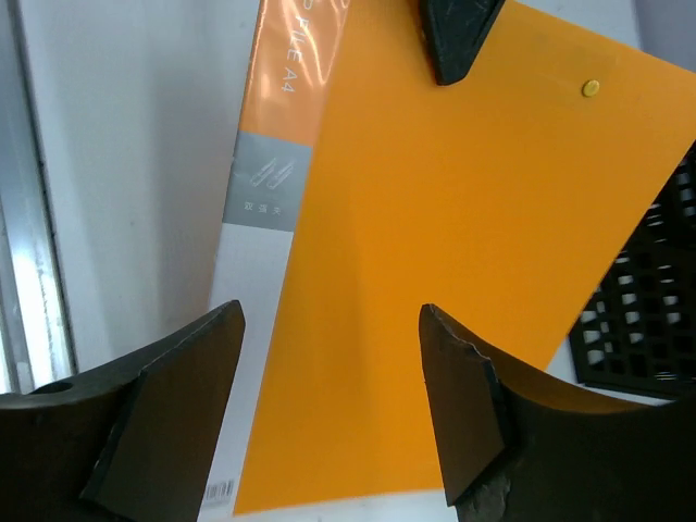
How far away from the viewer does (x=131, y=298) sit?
259 mm

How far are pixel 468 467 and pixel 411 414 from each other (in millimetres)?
180

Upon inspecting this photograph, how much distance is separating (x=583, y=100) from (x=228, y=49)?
234 millimetres

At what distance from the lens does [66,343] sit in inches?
9.51

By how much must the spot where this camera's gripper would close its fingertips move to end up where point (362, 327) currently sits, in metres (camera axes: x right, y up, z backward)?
(0.014, -0.016, -0.078)

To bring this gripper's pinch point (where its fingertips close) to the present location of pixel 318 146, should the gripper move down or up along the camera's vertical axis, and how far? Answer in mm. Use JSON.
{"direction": "up", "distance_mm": 70}

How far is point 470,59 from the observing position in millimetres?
187

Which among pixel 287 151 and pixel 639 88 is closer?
pixel 287 151

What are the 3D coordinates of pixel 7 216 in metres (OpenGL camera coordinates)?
(-0.190, 0.028, -0.234)

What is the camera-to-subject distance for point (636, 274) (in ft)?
1.252

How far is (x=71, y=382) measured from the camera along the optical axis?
0.263 ft

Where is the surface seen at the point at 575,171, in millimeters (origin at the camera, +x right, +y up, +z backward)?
(121, 51, -224)

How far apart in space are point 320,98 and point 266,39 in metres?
0.028

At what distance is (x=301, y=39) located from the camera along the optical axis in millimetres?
155

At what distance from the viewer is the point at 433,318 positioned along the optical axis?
12.9 centimetres

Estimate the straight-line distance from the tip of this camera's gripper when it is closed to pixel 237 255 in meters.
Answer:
0.049

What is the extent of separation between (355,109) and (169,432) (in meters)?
0.150

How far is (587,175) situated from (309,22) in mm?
165

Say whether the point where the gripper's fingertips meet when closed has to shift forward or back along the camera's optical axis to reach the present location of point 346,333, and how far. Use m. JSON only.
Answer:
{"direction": "forward", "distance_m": 0.077}

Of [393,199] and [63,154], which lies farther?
[63,154]

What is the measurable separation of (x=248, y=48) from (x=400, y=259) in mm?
206

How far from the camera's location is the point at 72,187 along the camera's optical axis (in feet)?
0.819

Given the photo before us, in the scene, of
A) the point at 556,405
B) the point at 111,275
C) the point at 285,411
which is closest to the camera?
the point at 556,405

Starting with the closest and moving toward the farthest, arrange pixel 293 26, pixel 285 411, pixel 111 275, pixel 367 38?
pixel 293 26 → pixel 367 38 → pixel 285 411 → pixel 111 275

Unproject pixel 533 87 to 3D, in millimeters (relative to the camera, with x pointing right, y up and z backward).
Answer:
(88, 86, -202)

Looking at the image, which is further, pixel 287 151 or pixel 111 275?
pixel 111 275

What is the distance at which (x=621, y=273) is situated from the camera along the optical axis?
1.296 feet
